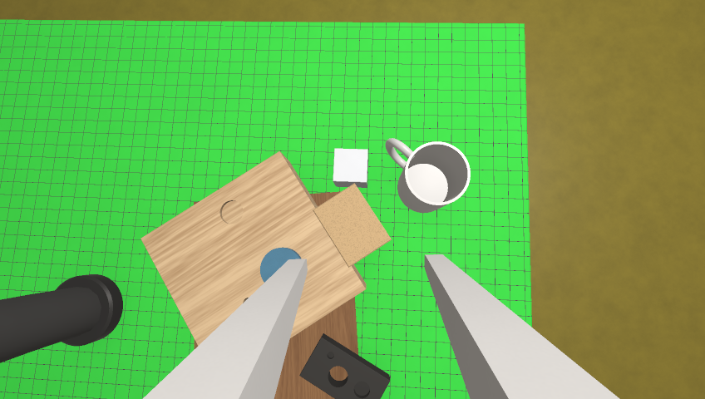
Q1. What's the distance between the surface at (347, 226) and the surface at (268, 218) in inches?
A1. 6

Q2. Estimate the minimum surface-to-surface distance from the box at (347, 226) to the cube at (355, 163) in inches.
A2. 1

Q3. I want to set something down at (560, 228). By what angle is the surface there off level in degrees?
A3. 0

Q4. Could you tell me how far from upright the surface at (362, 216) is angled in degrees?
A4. 90

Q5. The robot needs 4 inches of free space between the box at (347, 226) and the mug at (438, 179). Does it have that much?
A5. no

